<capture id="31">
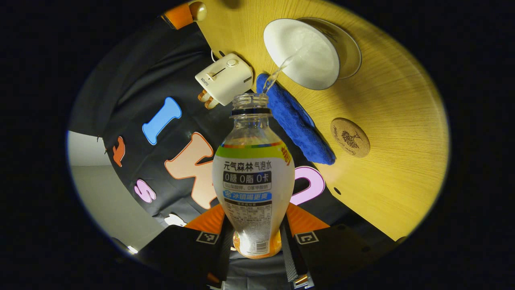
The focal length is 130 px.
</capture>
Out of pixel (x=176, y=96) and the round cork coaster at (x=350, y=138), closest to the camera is the round cork coaster at (x=350, y=138).
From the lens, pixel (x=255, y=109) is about 83 millimeters away.
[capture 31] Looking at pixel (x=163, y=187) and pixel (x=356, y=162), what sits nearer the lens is pixel (x=356, y=162).
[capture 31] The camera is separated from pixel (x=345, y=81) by 113 millimeters.
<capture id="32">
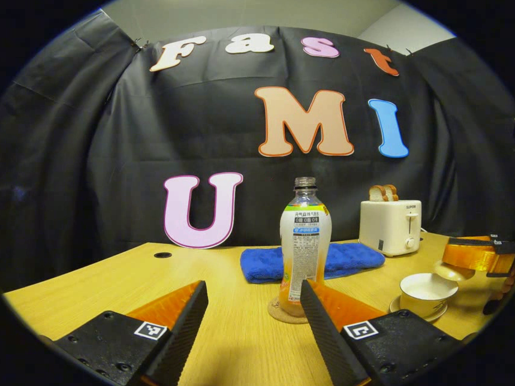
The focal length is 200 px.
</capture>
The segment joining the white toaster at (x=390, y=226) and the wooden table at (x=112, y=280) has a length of 616 millimeters.
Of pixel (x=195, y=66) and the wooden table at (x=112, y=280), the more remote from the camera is pixel (x=195, y=66).
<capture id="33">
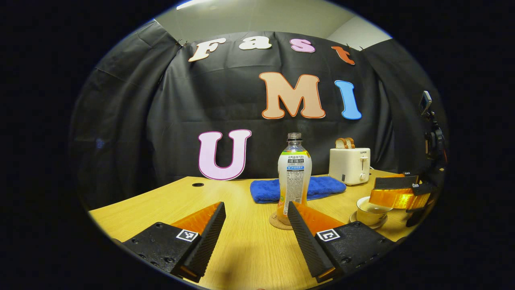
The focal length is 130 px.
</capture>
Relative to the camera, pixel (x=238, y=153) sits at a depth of 618 millimeters.
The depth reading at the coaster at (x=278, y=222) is 204 millimeters.
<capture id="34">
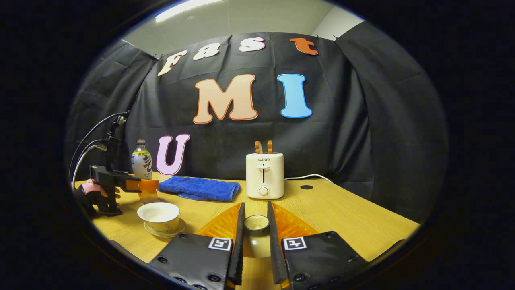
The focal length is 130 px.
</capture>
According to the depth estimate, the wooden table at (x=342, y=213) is 240 millimeters from the camera.
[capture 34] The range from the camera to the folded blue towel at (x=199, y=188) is 420 millimeters.
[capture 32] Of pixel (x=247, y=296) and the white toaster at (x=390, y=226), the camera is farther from the white toaster at (x=390, y=226).
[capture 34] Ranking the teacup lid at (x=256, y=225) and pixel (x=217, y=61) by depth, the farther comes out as pixel (x=217, y=61).
